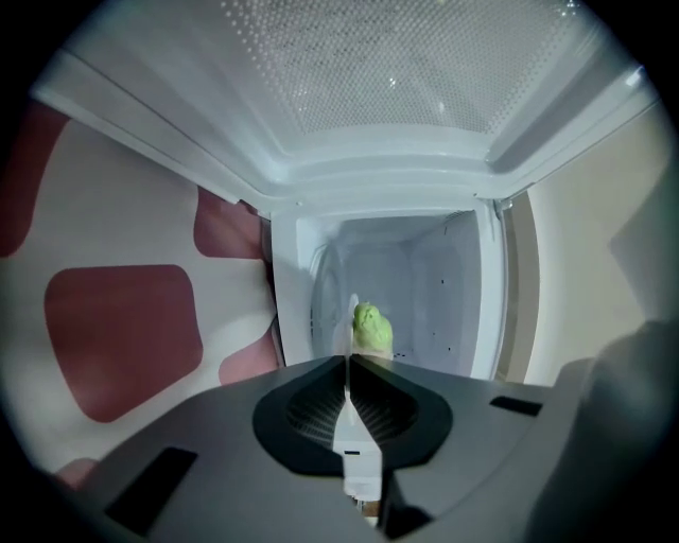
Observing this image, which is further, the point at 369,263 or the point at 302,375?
the point at 369,263

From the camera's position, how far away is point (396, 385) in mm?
60

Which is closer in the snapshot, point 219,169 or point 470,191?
point 219,169

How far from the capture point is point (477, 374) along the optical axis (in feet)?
0.43

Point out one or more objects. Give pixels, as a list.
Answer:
- plate (351, 430)

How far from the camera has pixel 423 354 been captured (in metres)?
0.31

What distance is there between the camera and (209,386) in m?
0.07

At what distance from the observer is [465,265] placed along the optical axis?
155mm

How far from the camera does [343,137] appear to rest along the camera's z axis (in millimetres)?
72

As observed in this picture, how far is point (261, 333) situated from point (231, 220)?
0.11 m

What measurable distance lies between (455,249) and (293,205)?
19.1 cm

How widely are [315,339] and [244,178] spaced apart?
0.531ft

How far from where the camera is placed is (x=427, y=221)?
19.9cm

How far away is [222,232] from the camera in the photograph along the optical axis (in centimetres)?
10.5

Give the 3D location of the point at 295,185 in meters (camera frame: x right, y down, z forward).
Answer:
(-0.033, -0.065, 0.103)

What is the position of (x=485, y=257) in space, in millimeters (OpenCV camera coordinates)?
(142, -18, 127)

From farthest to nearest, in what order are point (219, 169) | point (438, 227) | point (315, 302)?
point (438, 227) → point (315, 302) → point (219, 169)

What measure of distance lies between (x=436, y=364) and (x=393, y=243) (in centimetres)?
27.5
